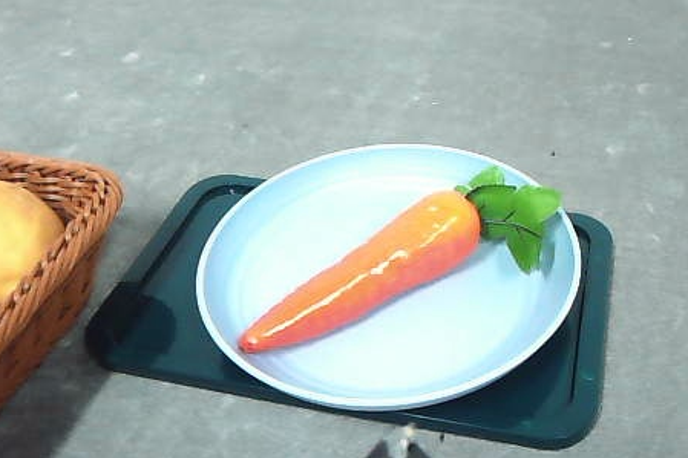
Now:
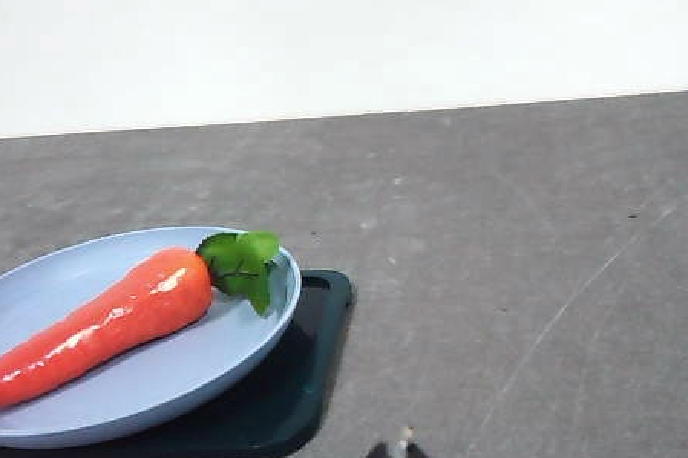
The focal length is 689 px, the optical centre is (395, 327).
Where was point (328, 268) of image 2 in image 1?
[581, 211]
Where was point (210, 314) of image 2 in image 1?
[470, 261]
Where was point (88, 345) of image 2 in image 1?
[367, 291]
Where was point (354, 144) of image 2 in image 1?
[584, 25]
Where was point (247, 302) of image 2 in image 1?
[504, 248]
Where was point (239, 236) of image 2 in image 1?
[519, 188]
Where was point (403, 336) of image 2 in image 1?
[674, 314]
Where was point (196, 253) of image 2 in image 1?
[467, 198]
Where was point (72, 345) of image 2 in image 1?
[354, 289]
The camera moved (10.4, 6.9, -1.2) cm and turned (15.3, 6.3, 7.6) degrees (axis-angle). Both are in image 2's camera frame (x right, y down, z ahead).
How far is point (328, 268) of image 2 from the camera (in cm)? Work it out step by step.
In image 1: (581, 211)
Lens distortion: small
Corrected for the turn = (581, 211) rotated by (-15.3, -6.3, -7.6) degrees = (495, 379)
Disparity in x = 495 - 328 = 167 px
Pixels from centre = 495 - 395 = 100 px
Depth = (focal length * move right - pixels from centre * move ahead) / disparity = (689 * 10.4 - 100 * (-1.2)) / 167 = (7165.6 - (-120)) / 167 = 7285.6 / 167 = 43.6 cm
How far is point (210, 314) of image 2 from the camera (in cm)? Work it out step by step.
In image 1: (470, 261)
Lens distortion: small
Corrected for the turn = (470, 261) rotated by (-15.3, -6.3, -7.6) degrees = (397, 441)
Disparity in x = 397 - 210 = 187 px
Pixels from centre = 397 - 395 = 2 px
Depth = (focal length * move right - pixels from centre * move ahead) / disparity = (689 * 10.4 - 2 * (-1.2)) / 187 = (7165.6 - (-2.4)) / 187 = 7168 / 187 = 38.3 cm
